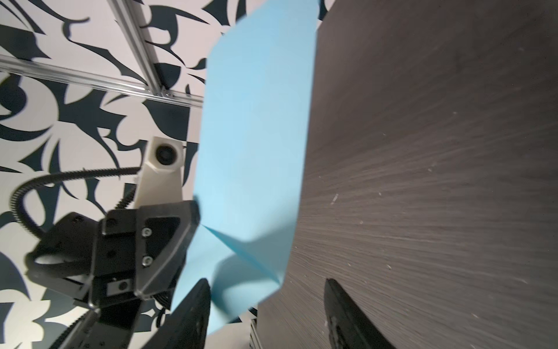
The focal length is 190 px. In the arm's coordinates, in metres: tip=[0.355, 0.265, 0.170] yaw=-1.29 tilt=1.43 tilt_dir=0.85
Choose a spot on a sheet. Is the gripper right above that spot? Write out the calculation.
Sheet: pixel (256, 136)
Spot straight below the gripper: (485, 287)
Error right in the image ≈ 0.042 m (measured in the arm's xy plane; from this camera angle, the point appears left of the landing spot)
Error up in the image ≈ 0.050 m
Image right, in the arm's axes = (cos(yaw), sin(yaw)) = (cos(-1.29), sin(-1.29)) = (0.277, -0.961)
Image up, in the arm's axes = (-sin(yaw), cos(yaw)) = (0.961, 0.277)
Move = error right × image right + error up × image up = 0.042 × (0.277, -0.961) + 0.050 × (0.961, 0.277) = (0.060, -0.027) m
Target = tip + move = (0.355, 0.265) + (0.060, -0.027) = (0.415, 0.238) m
Distance to move = √(0.060² + (-0.027)²) = 0.066 m
Lined up (within 0.02 m)? 0.066 ≥ 0.02, so no
